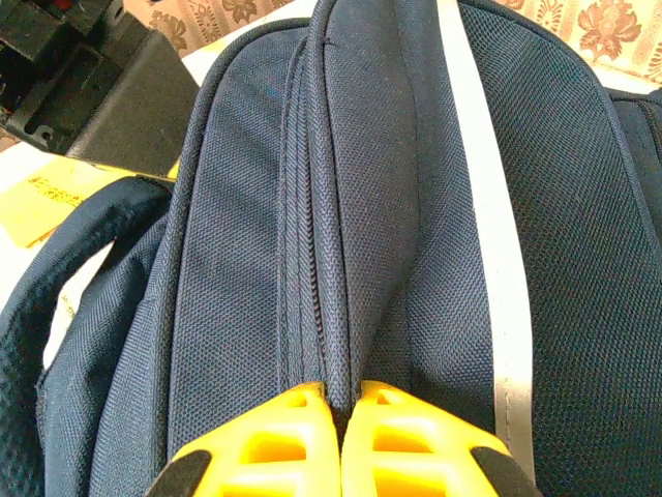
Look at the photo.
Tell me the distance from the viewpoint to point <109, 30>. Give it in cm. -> Looks like 15.2 cm.
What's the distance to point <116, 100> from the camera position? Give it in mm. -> Looks like 154 mm.
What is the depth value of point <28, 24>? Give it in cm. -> Roughly 13.1 cm from the viewpoint.
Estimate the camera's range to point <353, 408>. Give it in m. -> 0.077 m, roughly.
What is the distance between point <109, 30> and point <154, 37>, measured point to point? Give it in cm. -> I get 1.6 cm.
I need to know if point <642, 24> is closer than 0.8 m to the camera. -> Yes
